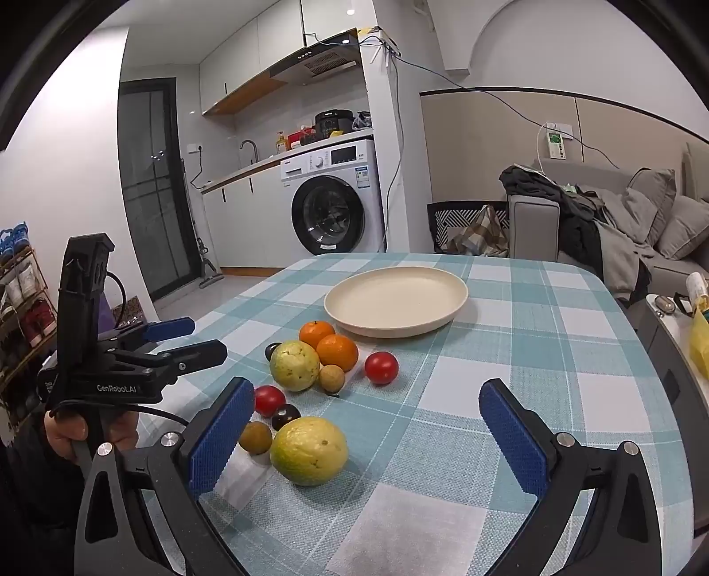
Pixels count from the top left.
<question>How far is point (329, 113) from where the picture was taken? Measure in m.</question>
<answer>1.275 metres</answer>
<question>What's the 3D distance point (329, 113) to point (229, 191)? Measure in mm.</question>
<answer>932 millimetres</answer>
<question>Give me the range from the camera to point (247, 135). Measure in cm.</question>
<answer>188.0 centimetres</answer>
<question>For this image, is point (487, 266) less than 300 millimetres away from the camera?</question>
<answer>no</answer>
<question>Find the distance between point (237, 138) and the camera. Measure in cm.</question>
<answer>195.7 centimetres</answer>
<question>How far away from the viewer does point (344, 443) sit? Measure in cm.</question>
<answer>14.7 centimetres</answer>
